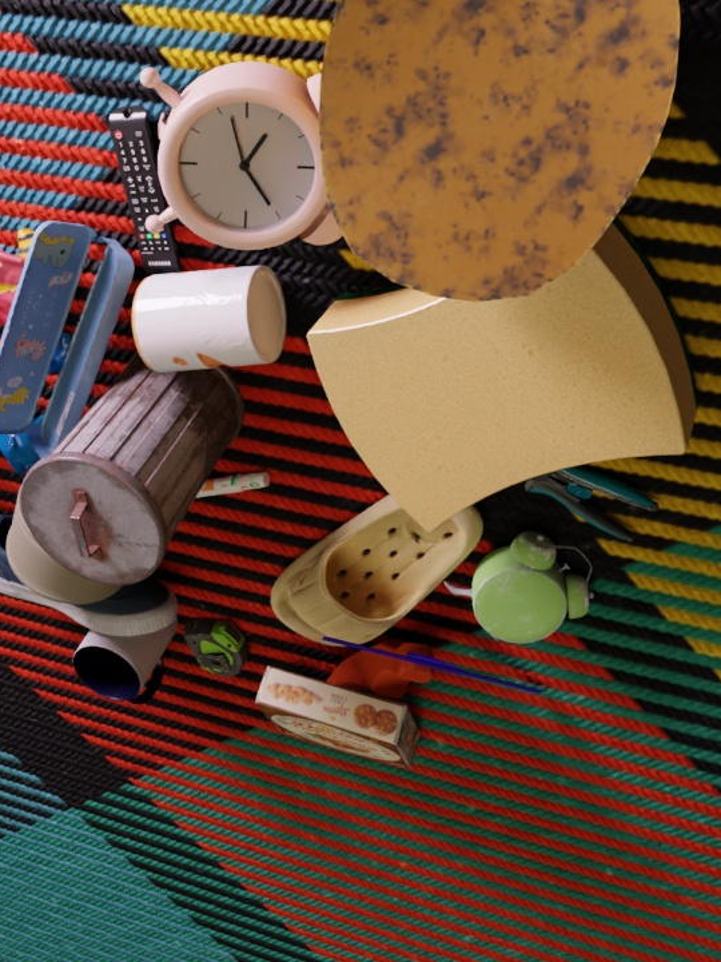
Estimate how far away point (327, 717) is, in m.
1.210
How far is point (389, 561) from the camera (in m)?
1.089
